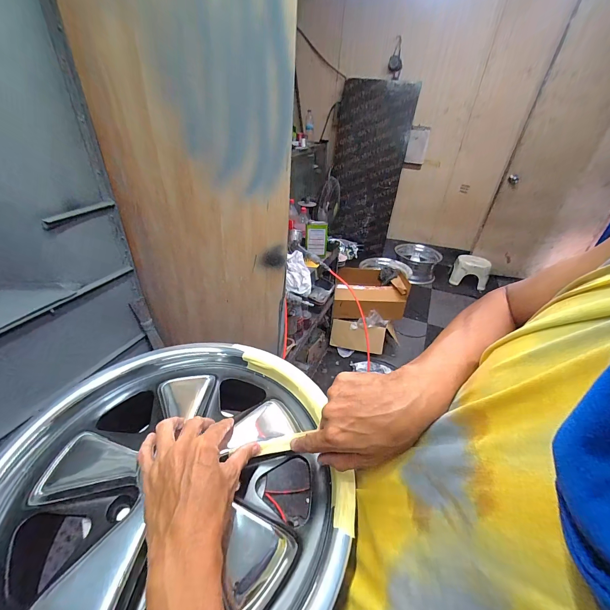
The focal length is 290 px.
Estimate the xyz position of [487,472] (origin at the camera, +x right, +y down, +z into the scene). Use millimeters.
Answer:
(127, 117, 203)

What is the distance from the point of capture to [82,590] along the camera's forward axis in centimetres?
26.9

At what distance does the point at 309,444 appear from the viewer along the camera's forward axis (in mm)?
320

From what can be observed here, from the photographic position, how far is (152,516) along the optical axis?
256mm

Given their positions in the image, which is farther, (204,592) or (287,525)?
(287,525)

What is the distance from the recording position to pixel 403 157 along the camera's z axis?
2.534 metres

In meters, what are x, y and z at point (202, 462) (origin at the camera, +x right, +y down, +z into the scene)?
(-0.100, 0.152, 0.281)

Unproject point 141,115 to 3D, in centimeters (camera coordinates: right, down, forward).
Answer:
(-42.1, -48.7, 74.6)

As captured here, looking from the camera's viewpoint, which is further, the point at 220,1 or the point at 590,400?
the point at 220,1

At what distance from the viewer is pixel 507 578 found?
16.3cm

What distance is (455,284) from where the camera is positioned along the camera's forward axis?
8.324 feet

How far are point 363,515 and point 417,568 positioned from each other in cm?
8.1

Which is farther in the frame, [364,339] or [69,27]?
[364,339]

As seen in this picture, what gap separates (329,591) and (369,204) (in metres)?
2.817

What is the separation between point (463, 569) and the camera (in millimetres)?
193

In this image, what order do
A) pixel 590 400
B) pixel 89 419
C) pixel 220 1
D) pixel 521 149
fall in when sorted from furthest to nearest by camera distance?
pixel 521 149, pixel 220 1, pixel 89 419, pixel 590 400

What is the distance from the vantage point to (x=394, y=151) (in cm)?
249.3

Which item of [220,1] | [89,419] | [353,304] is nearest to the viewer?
[89,419]

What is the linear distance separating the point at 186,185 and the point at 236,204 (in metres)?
0.190

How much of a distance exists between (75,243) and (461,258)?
266.7 cm

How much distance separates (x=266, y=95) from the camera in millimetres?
927

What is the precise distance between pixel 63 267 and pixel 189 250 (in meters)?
0.372

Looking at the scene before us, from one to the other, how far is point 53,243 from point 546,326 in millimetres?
1149
